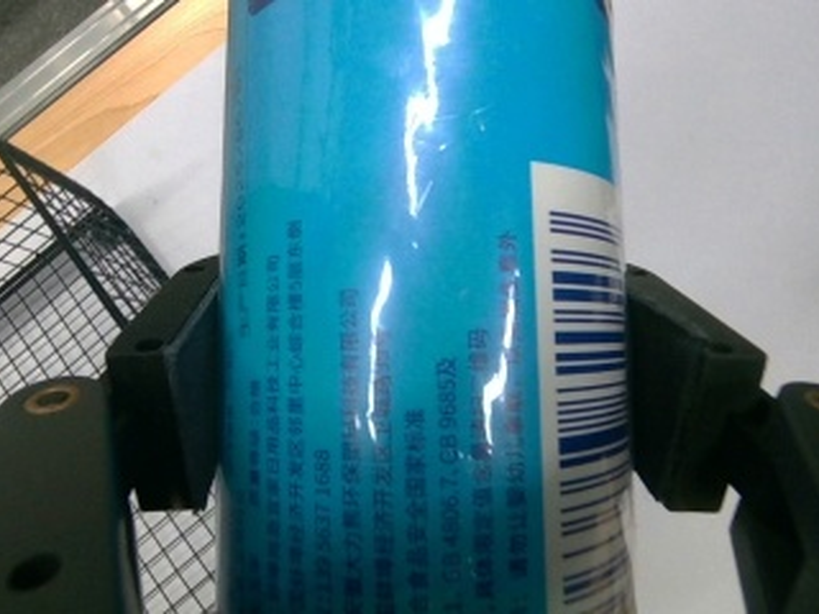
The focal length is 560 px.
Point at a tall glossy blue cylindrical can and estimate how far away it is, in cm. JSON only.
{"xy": [423, 482], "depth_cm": 6.5}
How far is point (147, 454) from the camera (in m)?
0.077
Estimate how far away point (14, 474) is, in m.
0.060
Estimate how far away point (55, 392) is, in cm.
7.4
